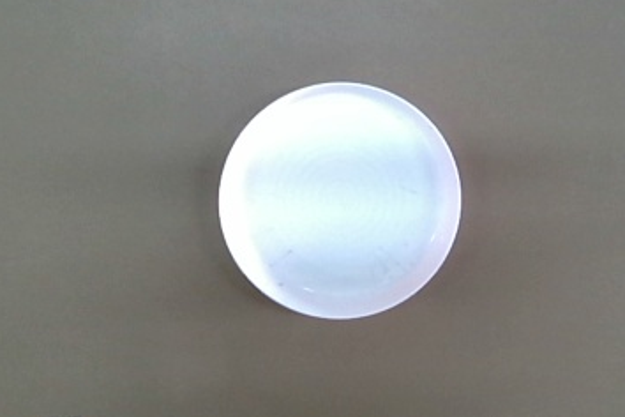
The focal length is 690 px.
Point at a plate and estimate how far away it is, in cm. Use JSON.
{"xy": [341, 184], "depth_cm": 53.5}
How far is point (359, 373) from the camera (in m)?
0.572
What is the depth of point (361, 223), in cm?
54.2
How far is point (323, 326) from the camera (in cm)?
56.3
